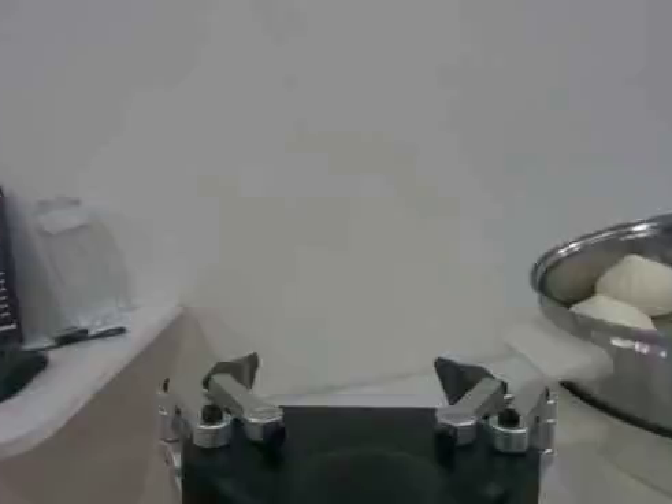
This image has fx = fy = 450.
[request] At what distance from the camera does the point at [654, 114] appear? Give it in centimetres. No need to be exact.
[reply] About 63 cm
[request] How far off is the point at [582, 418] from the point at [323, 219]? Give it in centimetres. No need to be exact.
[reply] About 45 cm
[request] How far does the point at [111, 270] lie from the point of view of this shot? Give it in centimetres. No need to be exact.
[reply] About 73 cm
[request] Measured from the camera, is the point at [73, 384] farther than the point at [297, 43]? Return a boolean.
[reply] False
